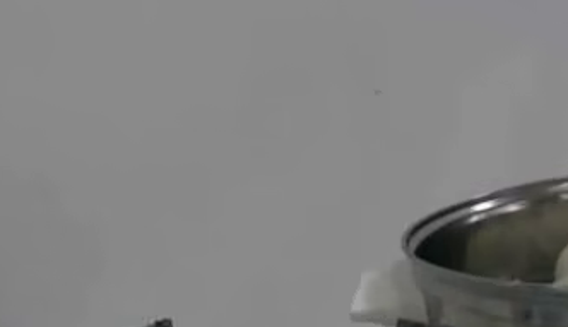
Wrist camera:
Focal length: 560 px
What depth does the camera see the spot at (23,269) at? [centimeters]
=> approx. 65.6 centimeters
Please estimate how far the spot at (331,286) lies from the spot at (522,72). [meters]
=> approx. 0.317 meters
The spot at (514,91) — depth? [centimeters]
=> approx. 63.1 centimeters
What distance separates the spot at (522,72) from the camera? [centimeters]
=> approx. 62.9 centimeters
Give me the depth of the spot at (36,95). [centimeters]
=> approx. 64.1 centimeters
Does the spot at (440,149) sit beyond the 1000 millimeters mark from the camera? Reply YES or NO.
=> NO
